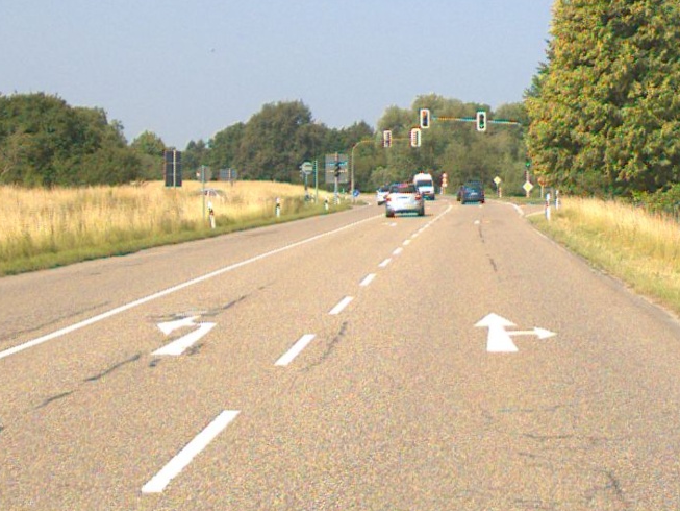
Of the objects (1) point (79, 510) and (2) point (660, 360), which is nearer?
(1) point (79, 510)

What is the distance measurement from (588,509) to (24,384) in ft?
21.0

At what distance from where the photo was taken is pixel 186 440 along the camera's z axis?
1012 cm

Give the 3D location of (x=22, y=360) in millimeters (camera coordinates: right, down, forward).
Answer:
(-2771, 871, 15118)

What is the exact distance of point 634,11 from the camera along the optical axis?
7516 centimetres

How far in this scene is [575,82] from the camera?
249 feet

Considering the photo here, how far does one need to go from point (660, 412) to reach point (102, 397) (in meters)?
4.02

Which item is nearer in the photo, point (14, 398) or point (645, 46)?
point (14, 398)

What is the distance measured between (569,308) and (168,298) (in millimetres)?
6031

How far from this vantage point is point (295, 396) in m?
12.2

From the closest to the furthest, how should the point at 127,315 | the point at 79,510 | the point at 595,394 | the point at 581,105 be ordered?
the point at 79,510, the point at 595,394, the point at 127,315, the point at 581,105

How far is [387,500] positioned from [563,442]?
194 cm

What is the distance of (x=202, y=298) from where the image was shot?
76.1 feet

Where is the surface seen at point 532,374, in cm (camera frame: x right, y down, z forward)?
(154, 91, 1341)

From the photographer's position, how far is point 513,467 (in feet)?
29.8

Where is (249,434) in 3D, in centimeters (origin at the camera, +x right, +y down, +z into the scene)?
(-54, 103, 1036)

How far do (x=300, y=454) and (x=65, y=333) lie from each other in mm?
8725

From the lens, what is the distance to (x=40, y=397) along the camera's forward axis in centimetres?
1241

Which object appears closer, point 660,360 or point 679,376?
point 679,376

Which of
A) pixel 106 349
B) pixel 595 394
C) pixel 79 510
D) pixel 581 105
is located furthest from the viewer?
pixel 581 105

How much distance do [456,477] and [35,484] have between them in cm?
214

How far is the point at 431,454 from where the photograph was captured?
31.3 feet

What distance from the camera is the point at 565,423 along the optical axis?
10771mm
